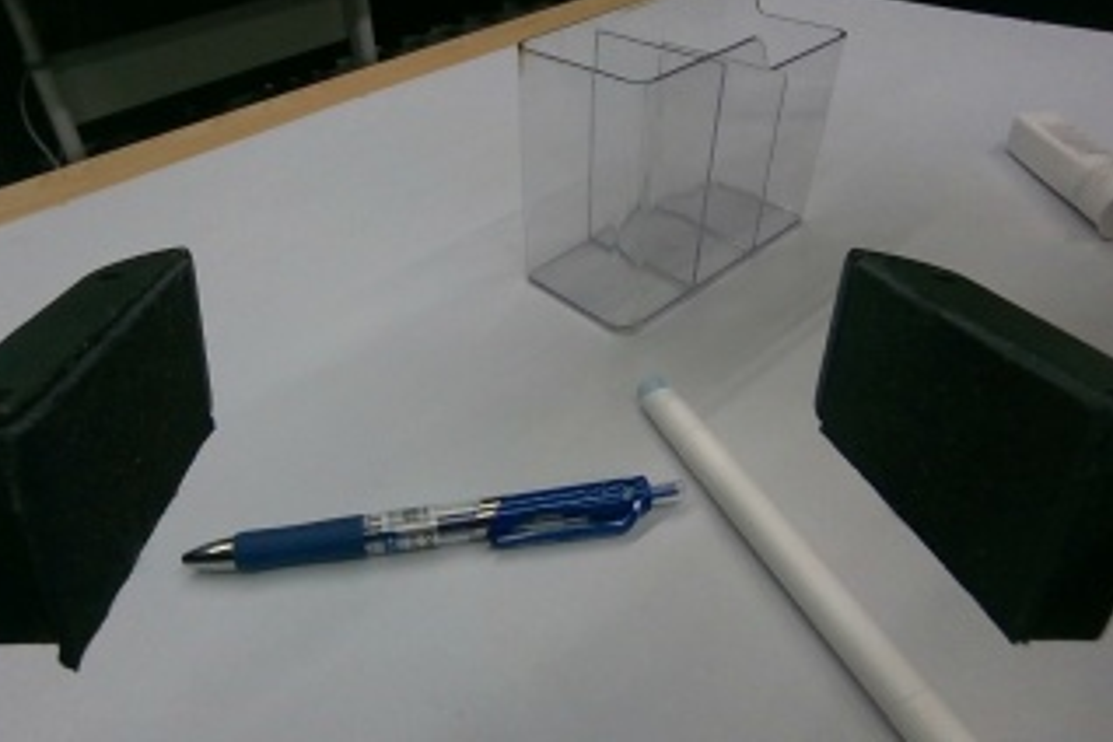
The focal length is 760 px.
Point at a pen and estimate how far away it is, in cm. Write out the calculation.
Position in the image: (439, 526)
Opposite edges: (191, 566), (676, 498)
Size in pixels = √((676 - 191)² + (566 - 498)²) = 490 px
True size ≈ 14.9 cm
Depth = focal length · true size / size in pixels = 760 · 14.9 / 490 = 23.1 cm
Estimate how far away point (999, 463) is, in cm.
6.5
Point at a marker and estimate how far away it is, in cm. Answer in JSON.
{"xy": [789, 561], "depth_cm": 20.4}
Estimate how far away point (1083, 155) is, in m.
0.336
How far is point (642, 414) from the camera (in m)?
0.266
